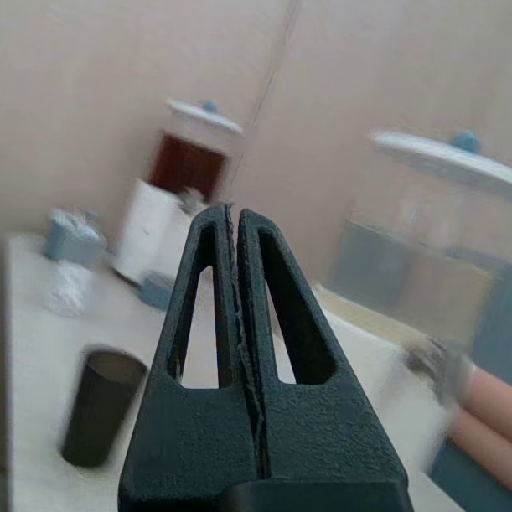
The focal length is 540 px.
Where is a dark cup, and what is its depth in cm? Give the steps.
Pixel: (112, 371)
Edges: (81, 466), (119, 351)
Apparent size = √((119 − 81)² + (466 − 351)²) = 121 px
True size ≈ 13.3 cm
Depth = focal length × true size ÷ apparent size = 540 × 13.3 ÷ 121 = 59.4 cm
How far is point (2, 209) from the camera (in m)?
1.624
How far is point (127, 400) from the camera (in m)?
0.588
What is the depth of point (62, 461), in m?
0.604
